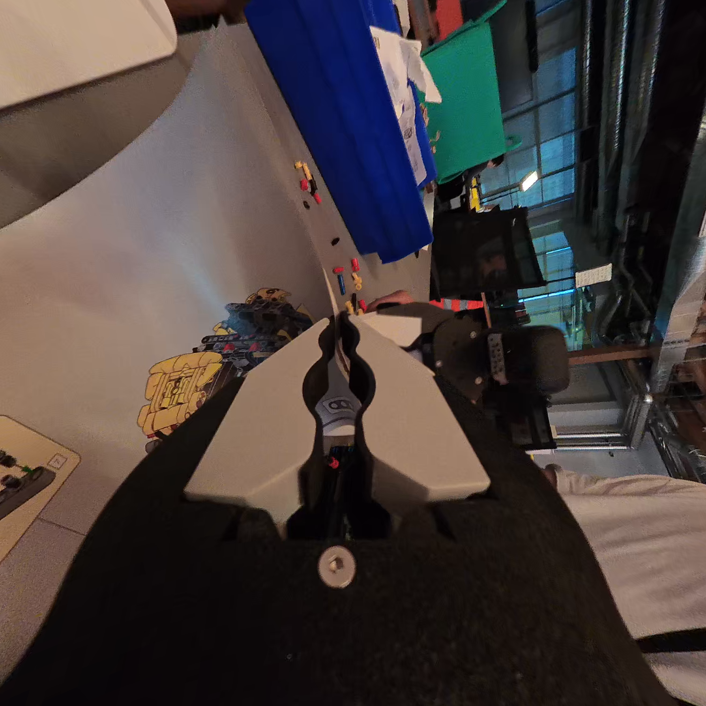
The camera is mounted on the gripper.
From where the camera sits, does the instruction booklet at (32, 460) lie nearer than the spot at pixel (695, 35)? Yes
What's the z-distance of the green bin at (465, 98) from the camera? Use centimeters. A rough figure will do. 106
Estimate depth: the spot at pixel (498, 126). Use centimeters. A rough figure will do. 110
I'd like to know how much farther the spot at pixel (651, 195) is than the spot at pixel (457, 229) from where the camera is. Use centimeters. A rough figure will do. 299
